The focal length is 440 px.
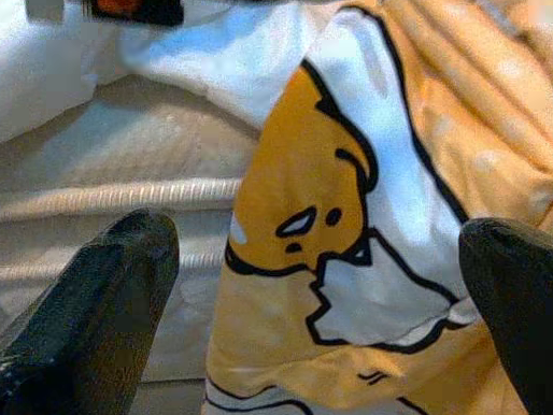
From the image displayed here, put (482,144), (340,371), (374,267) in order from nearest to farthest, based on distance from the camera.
1. (482,144)
2. (374,267)
3. (340,371)

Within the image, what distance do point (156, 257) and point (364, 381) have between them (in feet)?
0.807

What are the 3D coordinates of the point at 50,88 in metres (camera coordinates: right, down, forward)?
(-0.134, -0.070, 0.254)

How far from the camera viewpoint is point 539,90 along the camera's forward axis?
0.180 metres

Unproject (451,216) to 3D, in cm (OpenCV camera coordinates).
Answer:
(7.9, 0.4, 19.7)

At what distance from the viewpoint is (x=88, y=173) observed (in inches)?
10.65

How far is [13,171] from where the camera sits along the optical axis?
274 millimetres

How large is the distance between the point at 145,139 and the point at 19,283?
14.5cm

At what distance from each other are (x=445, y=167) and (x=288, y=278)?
118 mm

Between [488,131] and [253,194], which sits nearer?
[488,131]

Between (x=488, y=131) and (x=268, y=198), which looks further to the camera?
(x=268, y=198)

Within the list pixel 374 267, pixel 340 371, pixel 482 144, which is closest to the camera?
pixel 482 144

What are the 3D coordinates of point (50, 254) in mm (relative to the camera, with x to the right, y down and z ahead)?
(-154, 31, 297)

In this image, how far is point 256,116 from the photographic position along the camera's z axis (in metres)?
0.249

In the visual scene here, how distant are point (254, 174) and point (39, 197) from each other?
0.140 m

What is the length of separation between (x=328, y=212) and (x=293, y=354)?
0.389 feet

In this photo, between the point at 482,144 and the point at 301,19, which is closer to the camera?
the point at 482,144

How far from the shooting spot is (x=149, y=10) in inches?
5.02

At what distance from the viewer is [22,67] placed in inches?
9.35

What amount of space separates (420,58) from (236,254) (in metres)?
0.153

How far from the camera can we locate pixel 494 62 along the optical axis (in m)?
0.188

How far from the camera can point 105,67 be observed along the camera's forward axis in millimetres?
257

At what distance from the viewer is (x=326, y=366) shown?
305 millimetres
